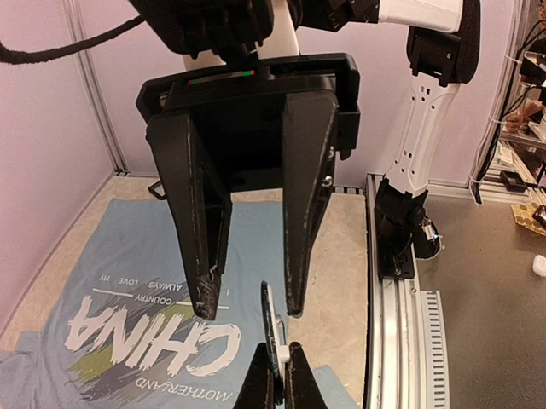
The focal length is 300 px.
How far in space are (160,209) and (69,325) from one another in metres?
0.343

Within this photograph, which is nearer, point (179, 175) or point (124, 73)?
point (179, 175)

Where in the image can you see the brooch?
(268,328)

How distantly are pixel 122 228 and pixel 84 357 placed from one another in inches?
12.40

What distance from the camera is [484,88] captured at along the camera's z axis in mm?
522

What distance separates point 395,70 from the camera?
1.822ft

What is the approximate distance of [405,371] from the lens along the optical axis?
378 mm

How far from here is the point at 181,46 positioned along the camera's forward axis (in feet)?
0.265

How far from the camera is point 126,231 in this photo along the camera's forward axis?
63.3cm

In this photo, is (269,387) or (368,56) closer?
(269,387)

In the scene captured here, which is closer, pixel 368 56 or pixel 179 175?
pixel 179 175

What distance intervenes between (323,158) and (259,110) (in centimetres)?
3.3

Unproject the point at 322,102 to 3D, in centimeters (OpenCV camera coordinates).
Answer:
(1.8, -3.7, 10.3)

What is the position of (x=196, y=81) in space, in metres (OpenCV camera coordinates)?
(-0.032, -0.052, 0.117)

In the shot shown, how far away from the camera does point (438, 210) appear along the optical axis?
634mm

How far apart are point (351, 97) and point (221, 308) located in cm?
44.2

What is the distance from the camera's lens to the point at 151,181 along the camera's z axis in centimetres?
77.5

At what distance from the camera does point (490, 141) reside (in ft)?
1.899
